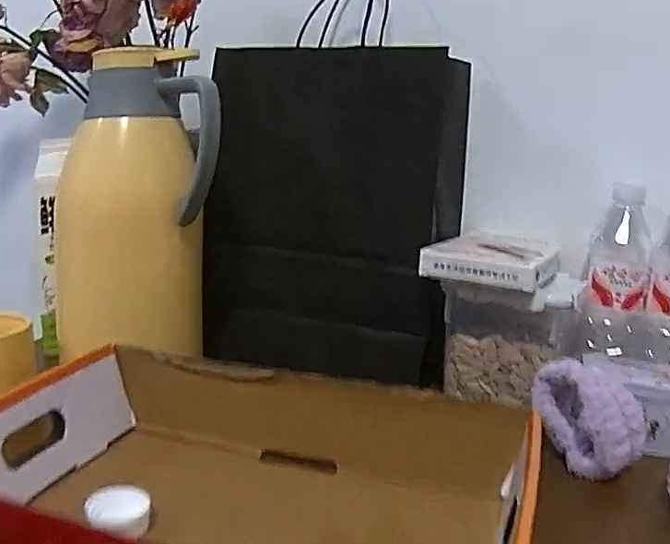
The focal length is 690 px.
1. Which sits further from the lens, the cap seen at <119, 510> or the box seen at <527, 503>?
the cap
2. Depth order question: does the spot at pixel <392, 426> come after the spot at pixel <458, 150> going away from the camera?
no
3. Which of the spot at pixel <292, 429> and the spot at pixel <50, 196> is the camera farther from?
the spot at pixel <50, 196>
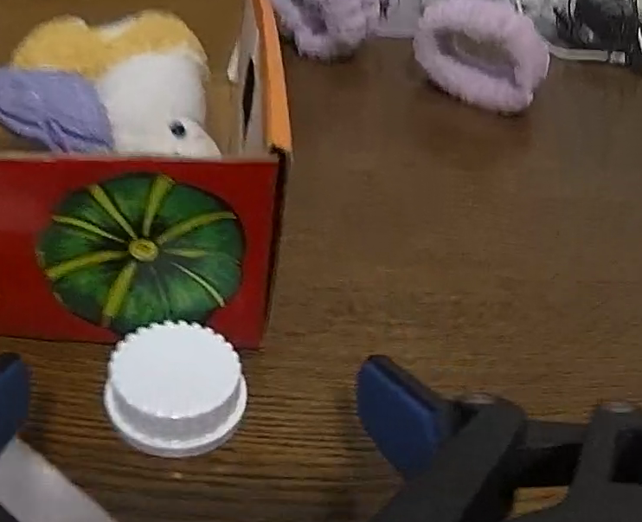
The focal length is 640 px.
4. Which sits further from the lens, the dark brown wooden table seen at <499, 211> or the round white ribbed plastic lid seen at <176, 393>?
the dark brown wooden table
5. Depth order question: does the spot at pixel <258, 196> come after the spot at pixel <293, 222> going away from the camera?
no
6. Which of the spot at pixel <458, 217> and the spot at pixel <506, 447> is the camera farther from?
the spot at pixel <458, 217>
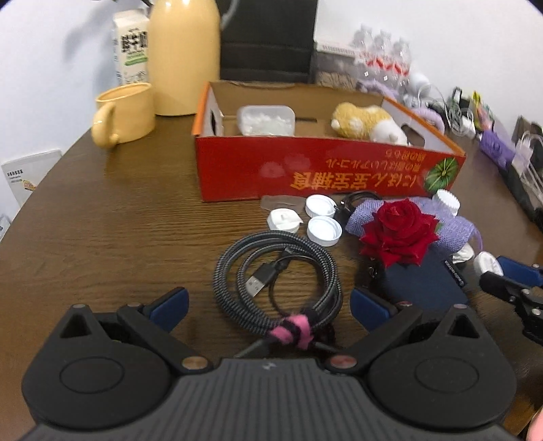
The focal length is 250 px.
7. Which sits further from the lens, the spot at pixel <279, 435> or the spot at pixel <137, 252>?
the spot at pixel <137, 252>
8. Depth order question: does the spot at pixel <204, 27> come after the spot at pixel <272, 205> going away from the camera?
yes
9. Which of the spot at pixel <337, 100> and the spot at pixel <481, 268> is the camera farther from?
the spot at pixel <337, 100>
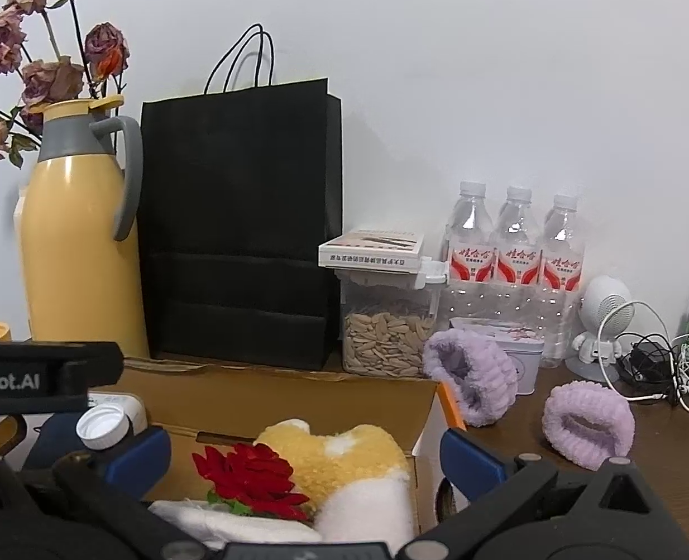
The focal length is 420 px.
10. Which sits further from the lens, the tall yellow thermos jug seen at <77, 241> or the spot at pixel <181, 486>?
the tall yellow thermos jug seen at <77, 241>
11. Depth order question: does the spot at pixel <642, 206> come after the spot at pixel <33, 332> going away from the camera?
yes
